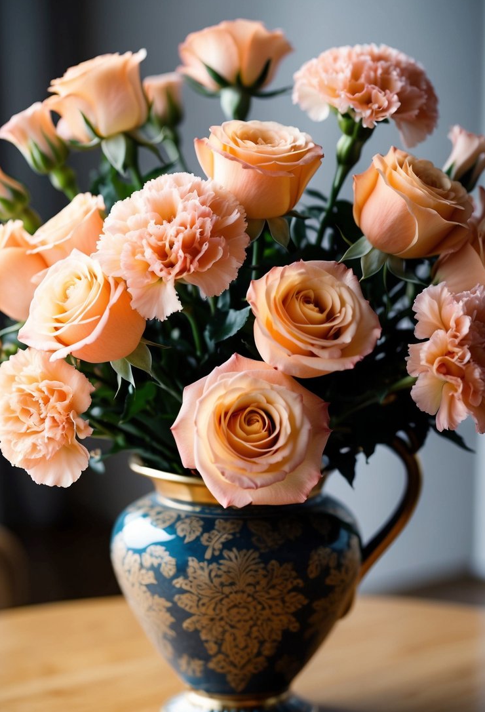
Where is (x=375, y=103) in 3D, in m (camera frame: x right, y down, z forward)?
(0.10, -0.19, 0.67)

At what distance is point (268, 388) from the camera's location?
1.82ft

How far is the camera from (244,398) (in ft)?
1.83

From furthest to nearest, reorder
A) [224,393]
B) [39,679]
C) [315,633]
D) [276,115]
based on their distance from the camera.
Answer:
[276,115] > [39,679] > [315,633] > [224,393]

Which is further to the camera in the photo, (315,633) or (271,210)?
(315,633)

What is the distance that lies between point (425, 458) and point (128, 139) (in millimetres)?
2009

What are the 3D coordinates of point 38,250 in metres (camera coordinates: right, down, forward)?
(-0.15, -0.08, 0.66)

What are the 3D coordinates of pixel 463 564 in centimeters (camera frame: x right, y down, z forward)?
(69, 65, 279)

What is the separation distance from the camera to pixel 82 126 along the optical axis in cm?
75

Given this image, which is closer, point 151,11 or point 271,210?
point 271,210

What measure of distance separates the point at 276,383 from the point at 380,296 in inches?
7.1

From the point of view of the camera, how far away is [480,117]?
2595 mm

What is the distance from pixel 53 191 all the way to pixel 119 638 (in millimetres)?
1899

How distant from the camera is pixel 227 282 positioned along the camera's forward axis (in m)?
0.58

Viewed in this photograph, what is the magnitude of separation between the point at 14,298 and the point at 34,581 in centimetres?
196

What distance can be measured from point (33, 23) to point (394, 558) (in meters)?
1.87

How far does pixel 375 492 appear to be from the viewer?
2.51 m

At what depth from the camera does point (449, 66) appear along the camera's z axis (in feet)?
8.19

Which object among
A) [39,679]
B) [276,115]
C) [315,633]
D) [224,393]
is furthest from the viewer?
[276,115]

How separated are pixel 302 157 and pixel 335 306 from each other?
110mm

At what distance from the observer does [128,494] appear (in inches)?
110

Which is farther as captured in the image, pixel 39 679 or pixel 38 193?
pixel 38 193

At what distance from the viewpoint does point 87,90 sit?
0.72m
